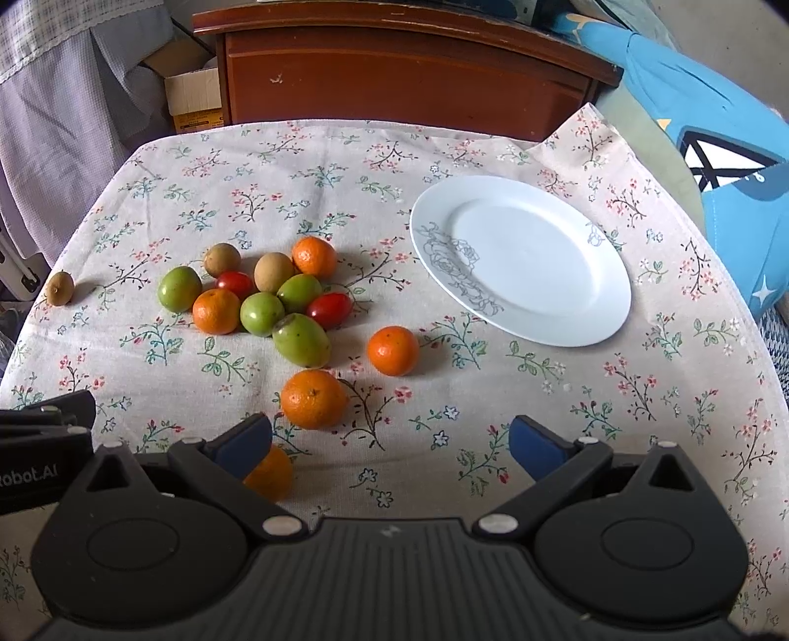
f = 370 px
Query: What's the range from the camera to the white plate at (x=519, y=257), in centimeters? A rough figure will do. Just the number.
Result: 30
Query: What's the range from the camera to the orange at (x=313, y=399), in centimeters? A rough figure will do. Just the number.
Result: 18
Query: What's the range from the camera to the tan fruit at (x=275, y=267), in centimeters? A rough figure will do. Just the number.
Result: 24
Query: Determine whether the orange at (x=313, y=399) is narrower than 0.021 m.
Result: nope
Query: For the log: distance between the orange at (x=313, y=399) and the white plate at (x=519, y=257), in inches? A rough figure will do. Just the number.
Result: 8
